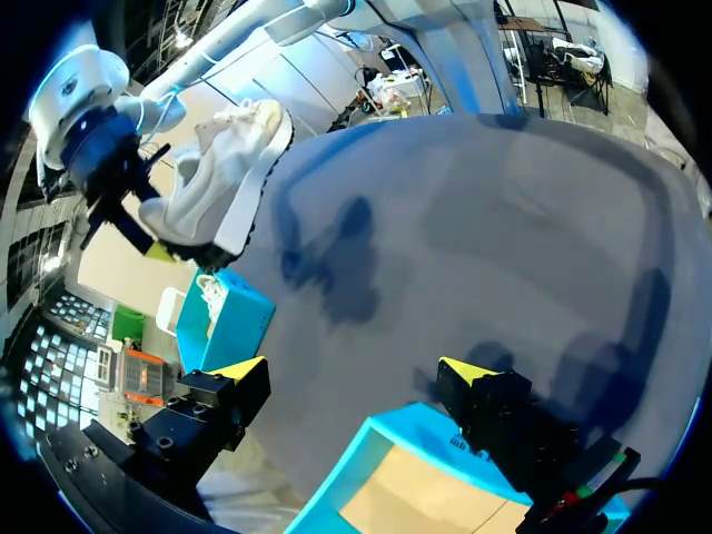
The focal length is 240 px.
<question>Verify: pixel (x=214, y=283) has smaller depth from the camera than pixel (x=236, y=125).
Options: No | Yes</question>
<answer>No</answer>
<question>Verify: pixel (x=189, y=184) has smaller depth from the camera than pixel (x=493, y=336).
Options: Yes | No</question>
<answer>Yes</answer>
<question>Verify: pixel (x=300, y=258) has smaller depth from the camera than pixel (x=426, y=111).
Options: Yes | No</question>
<answer>Yes</answer>
<question>Distance of pixel (x=324, y=170) from the lens?
Options: 45 centimetres | 70 centimetres | 108 centimetres</question>
<answer>70 centimetres</answer>
<question>Work out how far pixel (x=214, y=283) is from pixel (x=493, y=336).
Options: 103 centimetres | 52 centimetres | 37 centimetres | 73 centimetres</question>
<answer>73 centimetres</answer>
<question>Taking depth into account, what's the distance between pixel (x=426, y=111) and pixel (x=189, y=184)?
Options: 314 centimetres | 447 centimetres | 221 centimetres | 155 centimetres</question>
<answer>221 centimetres</answer>
